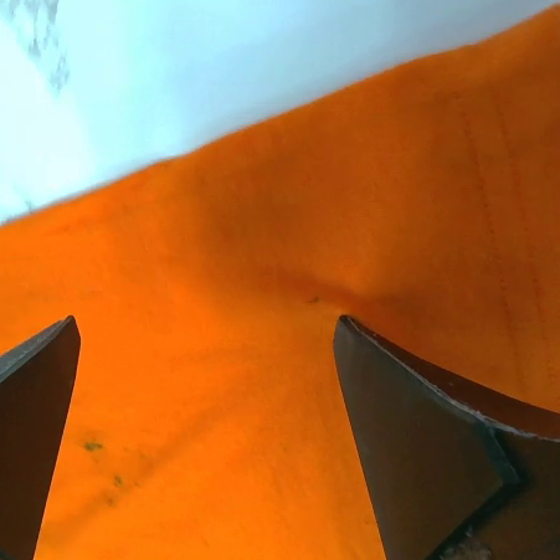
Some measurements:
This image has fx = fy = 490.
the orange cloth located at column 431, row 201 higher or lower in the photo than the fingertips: higher
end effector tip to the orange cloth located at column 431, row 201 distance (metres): 0.073
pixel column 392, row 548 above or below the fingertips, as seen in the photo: below
